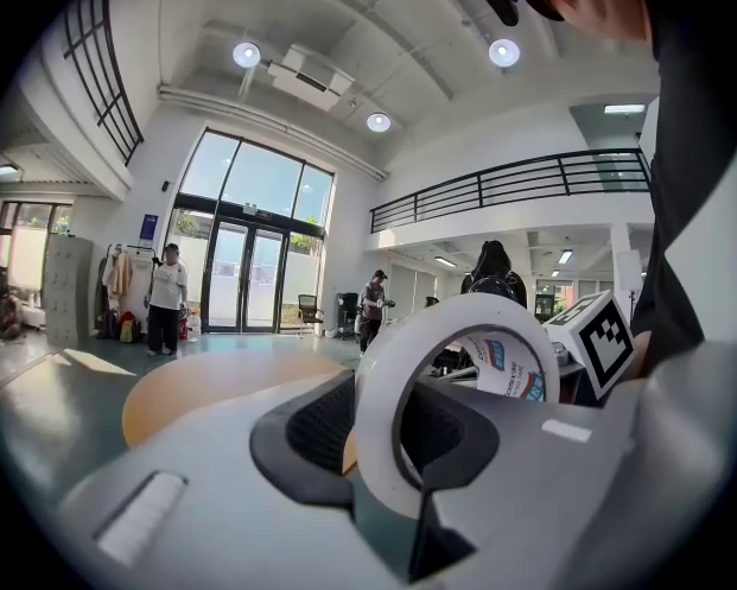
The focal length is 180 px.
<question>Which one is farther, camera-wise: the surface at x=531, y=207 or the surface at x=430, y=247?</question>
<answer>The surface at x=430, y=247.</answer>
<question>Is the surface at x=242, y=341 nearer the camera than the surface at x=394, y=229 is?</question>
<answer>Yes.</answer>
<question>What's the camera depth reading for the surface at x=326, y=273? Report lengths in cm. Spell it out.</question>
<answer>Four hundred forty centimetres.</answer>
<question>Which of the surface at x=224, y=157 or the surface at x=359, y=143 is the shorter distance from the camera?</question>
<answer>The surface at x=224, y=157.</answer>
